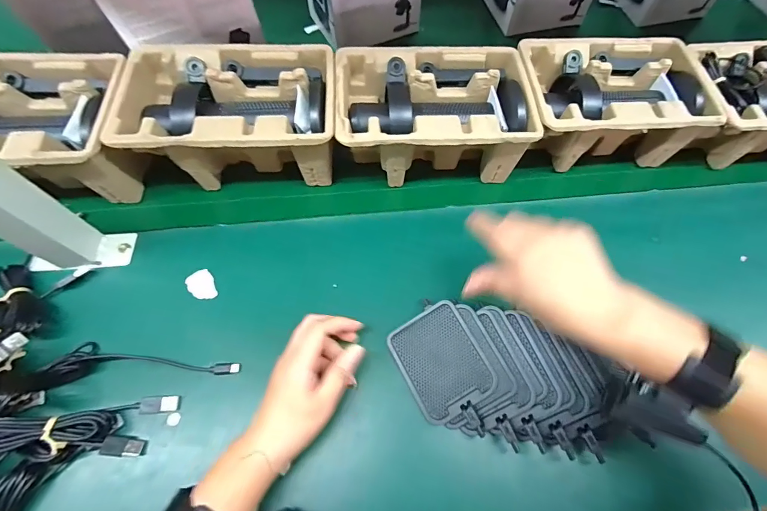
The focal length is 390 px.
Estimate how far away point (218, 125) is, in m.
0.408
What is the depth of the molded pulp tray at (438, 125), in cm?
48.5
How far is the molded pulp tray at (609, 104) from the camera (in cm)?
51.3
